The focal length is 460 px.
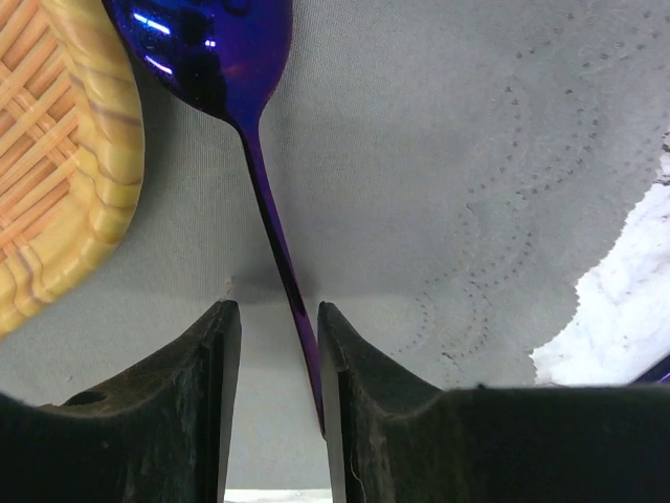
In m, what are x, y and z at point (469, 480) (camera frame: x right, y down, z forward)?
(0.009, 0.015, 0.031)

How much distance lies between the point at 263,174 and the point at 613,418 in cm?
10.4

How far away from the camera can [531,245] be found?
150 millimetres

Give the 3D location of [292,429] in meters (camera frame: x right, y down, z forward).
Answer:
(-0.019, 0.080, 0.202)

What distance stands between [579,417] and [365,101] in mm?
102

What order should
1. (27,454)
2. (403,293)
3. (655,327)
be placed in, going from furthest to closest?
(655,327) > (403,293) > (27,454)

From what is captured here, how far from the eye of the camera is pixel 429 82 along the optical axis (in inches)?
4.73

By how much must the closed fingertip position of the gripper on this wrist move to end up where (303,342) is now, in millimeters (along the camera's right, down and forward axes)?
(7, 14, 21)

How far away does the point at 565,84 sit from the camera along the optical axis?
12.2cm

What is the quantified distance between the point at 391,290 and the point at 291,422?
83 millimetres

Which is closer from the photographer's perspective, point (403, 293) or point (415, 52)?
point (415, 52)

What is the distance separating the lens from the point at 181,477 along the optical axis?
2.77 inches

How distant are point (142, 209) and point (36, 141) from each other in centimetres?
3.5

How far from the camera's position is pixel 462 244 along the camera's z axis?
5.90 inches

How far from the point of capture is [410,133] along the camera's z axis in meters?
0.128

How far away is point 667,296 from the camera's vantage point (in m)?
0.188

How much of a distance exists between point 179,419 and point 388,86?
0.308 feet

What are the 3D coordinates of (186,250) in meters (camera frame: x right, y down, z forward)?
(-0.048, 0.000, 0.142)

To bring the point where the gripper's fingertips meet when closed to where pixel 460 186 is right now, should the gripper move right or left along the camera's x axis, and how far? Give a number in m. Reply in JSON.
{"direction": "right", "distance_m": 0.055}

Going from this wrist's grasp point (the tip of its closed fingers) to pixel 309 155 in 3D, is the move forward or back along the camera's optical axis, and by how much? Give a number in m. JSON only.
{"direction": "back", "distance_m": 0.019}

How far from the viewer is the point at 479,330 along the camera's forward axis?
0.171 meters

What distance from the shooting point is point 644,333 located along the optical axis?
20.0 cm

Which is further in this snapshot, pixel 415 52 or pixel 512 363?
pixel 512 363

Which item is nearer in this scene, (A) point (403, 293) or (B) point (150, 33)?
(B) point (150, 33)

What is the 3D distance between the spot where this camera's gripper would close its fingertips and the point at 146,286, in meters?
0.046

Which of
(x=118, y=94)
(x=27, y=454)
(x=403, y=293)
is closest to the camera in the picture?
(x=27, y=454)

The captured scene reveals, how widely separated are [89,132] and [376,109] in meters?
0.072
